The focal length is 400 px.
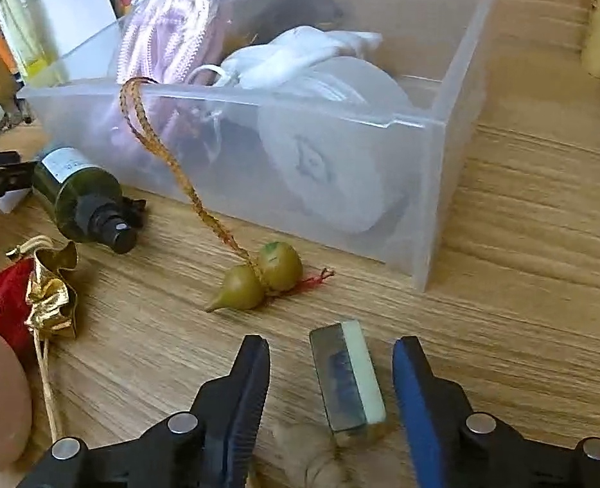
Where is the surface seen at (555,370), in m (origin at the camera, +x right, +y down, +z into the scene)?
(0.092, 0.046, 0.117)

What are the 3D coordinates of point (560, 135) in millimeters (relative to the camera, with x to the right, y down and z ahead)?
(153, -65, 193)

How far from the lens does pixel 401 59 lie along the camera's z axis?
238 millimetres

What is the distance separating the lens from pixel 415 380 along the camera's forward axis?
0.298ft

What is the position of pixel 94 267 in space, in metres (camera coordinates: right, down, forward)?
(-0.108, 0.012, 0.189)

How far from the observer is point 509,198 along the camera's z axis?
0.170 m

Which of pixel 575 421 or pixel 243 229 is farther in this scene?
pixel 243 229

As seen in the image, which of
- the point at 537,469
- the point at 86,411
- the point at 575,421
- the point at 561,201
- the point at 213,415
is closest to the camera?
the point at 537,469

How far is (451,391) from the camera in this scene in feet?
0.279

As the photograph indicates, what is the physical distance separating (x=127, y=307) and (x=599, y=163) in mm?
258

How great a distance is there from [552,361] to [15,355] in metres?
0.222

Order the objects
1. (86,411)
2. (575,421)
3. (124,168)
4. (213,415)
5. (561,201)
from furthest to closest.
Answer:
(124,168)
(561,201)
(86,411)
(575,421)
(213,415)

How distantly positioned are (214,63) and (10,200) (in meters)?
0.182

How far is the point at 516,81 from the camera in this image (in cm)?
23.5

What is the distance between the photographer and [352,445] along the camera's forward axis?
0.117 meters

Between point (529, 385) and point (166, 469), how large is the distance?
0.118 metres

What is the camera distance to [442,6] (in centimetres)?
19.3

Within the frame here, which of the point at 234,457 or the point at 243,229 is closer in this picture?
the point at 234,457

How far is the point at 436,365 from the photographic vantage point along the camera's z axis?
129mm

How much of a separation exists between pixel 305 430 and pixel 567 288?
0.385 feet

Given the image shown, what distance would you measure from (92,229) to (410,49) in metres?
0.214

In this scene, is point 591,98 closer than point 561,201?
No

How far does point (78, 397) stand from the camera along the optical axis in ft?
0.470
